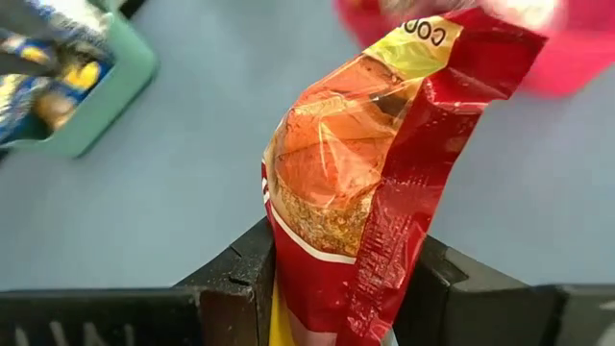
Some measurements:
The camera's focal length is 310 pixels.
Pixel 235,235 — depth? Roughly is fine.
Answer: roughly 286 mm
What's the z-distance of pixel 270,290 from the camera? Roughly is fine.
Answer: roughly 73 mm
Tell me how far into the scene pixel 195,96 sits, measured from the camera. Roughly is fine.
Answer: roughly 368 mm
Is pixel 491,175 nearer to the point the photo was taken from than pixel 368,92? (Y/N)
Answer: N
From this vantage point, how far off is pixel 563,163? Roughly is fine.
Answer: roughly 210 mm
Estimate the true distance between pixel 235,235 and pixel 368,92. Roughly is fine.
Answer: roughly 240 mm
